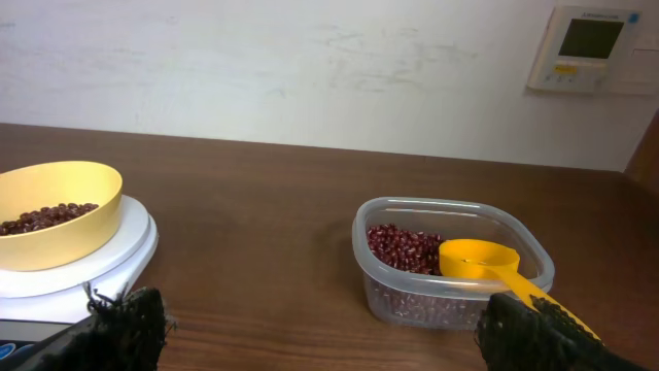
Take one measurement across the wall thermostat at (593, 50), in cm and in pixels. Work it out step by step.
Real size ≈ 14.3 cm
Opposite edges: (541, 46), (630, 53)
Size in pixels = √((630 - 541)² + (53 - 46)²) = 89 px
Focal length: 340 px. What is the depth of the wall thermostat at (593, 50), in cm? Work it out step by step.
Distance from the camera = focal length · real size / size in pixels = 340 · 14.3 / 89 = 54.6 cm
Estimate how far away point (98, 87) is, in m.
0.585
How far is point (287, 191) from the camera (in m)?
0.486
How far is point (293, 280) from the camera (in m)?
0.334
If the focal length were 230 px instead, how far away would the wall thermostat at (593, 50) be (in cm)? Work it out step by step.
Distance from the camera = focal length · real size / size in pixels = 230 · 14.3 / 89 = 37.0 cm
